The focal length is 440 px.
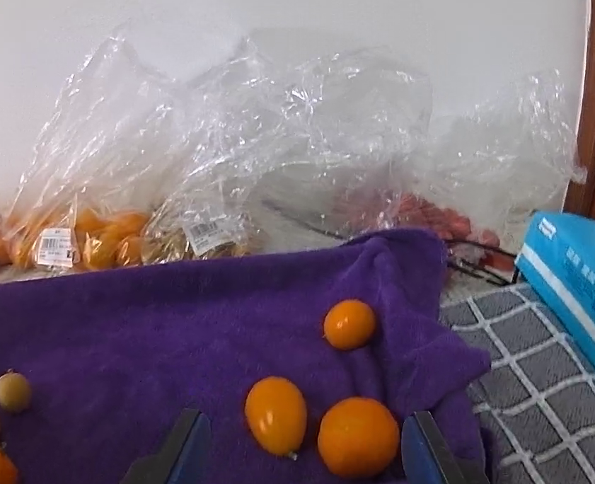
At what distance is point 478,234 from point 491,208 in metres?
0.050

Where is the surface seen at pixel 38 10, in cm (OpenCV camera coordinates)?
(-28.1, -26.8, 37.1)

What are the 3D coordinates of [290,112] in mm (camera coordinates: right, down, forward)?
(-5, -83, 273)

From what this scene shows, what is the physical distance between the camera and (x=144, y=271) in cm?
32.0

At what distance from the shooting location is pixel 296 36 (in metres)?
0.427

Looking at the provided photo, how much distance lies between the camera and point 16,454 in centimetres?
19.7

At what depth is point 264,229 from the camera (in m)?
0.370

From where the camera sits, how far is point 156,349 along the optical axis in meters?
0.285

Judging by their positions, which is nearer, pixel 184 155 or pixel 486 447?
pixel 486 447

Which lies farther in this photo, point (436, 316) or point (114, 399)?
point (436, 316)

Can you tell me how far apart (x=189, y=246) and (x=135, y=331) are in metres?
0.091

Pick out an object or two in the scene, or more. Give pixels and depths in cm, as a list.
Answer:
- purple towel (157, 323): 30.8 cm
- oval orange fruit (274, 415): 20.5 cm

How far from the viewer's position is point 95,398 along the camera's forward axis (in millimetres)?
242

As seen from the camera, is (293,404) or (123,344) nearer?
(293,404)

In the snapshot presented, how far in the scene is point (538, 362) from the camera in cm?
25.2

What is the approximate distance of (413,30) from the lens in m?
0.434

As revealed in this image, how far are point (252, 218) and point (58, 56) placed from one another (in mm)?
296

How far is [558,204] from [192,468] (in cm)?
59.2
